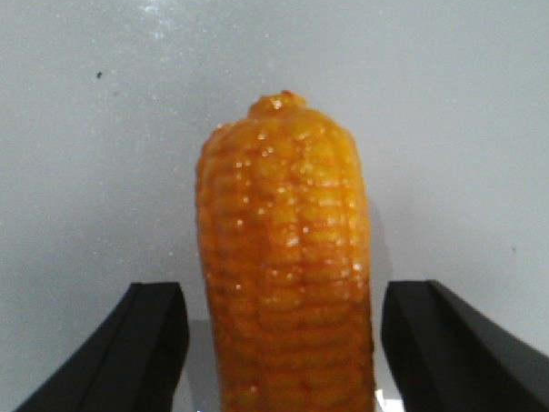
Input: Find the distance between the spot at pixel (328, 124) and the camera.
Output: About 0.104 m
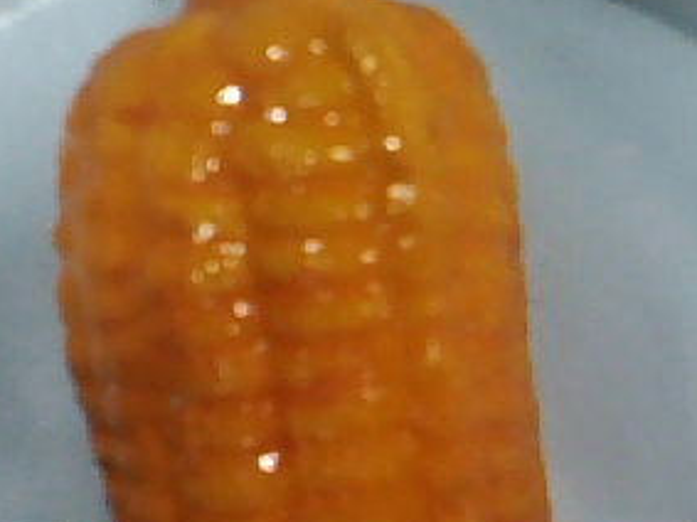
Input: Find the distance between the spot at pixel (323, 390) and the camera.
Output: About 0.097 m
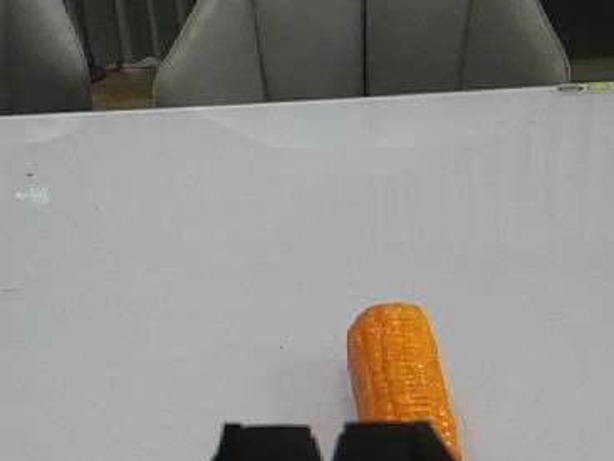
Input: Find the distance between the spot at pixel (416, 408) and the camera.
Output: About 0.336 m
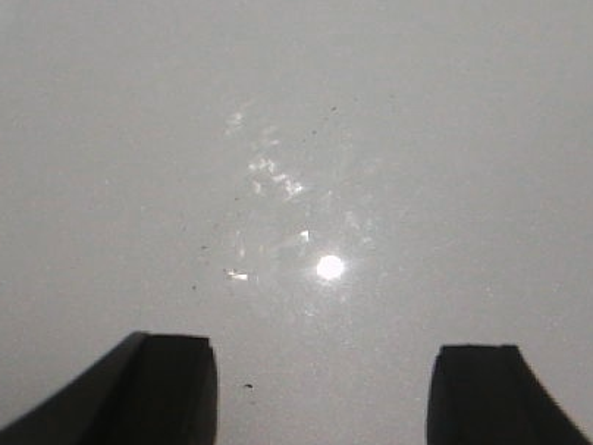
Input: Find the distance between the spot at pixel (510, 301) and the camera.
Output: About 0.293 m
